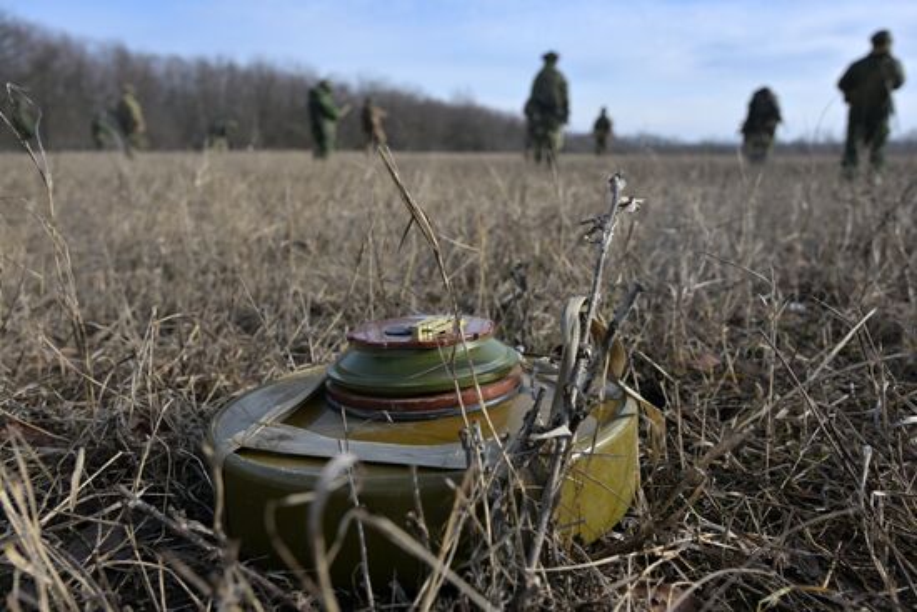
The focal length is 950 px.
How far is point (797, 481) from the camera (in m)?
0.81
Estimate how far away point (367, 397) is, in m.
0.73
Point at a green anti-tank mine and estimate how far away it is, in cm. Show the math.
Position in the image: (397, 441)
Opposite edges: (220, 464), (634, 414)
Apparent size = sqrt((634 - 220)**2 + (464 - 414)**2) = 417 px
Actual size ~ 30.7 cm
Depth = focal length * actual size / apparent size = 950 * 30.7 / 417 = 69.9 cm
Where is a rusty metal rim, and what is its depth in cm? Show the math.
Position in the image: (425, 401)
Opposite edges: (330, 401), (517, 391)
Apparent size = sqrt((517 - 330)**2 + (401 - 391)**2) = 187 px
Actual size ~ 14.2 cm
Depth = focal length * actual size / apparent size = 950 * 14.2 / 187 = 72.1 cm
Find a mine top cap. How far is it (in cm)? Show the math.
Position in the image: (420, 332)
Opposite edges: (347, 336), (496, 326)
Apparent size = sqrt((496 - 347)**2 + (336 - 326)**2) = 149 px
Actual size ~ 11.8 cm
Depth = focal length * actual size / apparent size = 950 * 11.8 / 149 = 75.2 cm
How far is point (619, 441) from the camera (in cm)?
68.5
